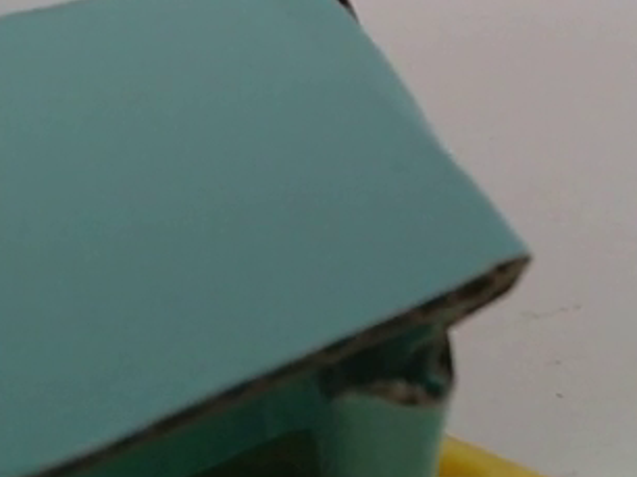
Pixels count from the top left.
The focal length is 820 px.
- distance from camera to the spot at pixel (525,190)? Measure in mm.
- 178 millimeters
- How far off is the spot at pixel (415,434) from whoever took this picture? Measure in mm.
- 54 millimeters
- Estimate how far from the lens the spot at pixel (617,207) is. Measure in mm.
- 181 millimeters
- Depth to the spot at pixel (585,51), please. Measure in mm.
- 192 millimeters
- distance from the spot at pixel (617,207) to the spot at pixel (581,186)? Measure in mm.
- 9 millimeters
